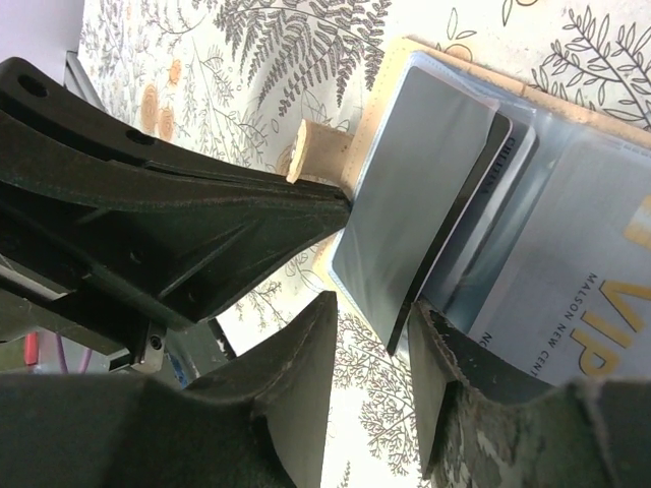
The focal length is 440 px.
<question>Looking at a see-through print of this image from the printed side, is the pale VIP card at (630, 295) to the left or right of the grey card at (416, 192)?</question>
<answer>right</answer>
<question>Going straight to the pale VIP card at (630, 295) from the grey card at (416, 192), does the wrist move toward the image's right or left side?</question>
<answer>right</answer>
